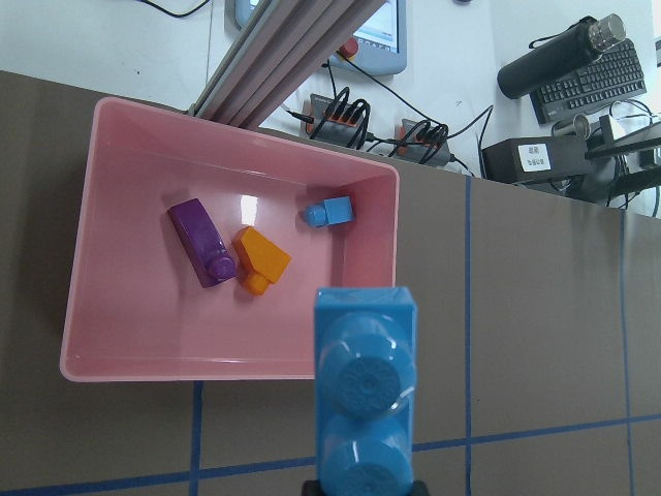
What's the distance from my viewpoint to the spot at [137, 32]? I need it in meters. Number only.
0.647
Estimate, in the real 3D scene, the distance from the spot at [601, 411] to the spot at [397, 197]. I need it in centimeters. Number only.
60.9
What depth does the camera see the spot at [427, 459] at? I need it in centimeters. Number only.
65.9
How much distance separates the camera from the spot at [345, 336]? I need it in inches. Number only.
5.3
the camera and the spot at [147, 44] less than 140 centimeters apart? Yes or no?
Yes.
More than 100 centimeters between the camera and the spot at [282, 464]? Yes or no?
No.
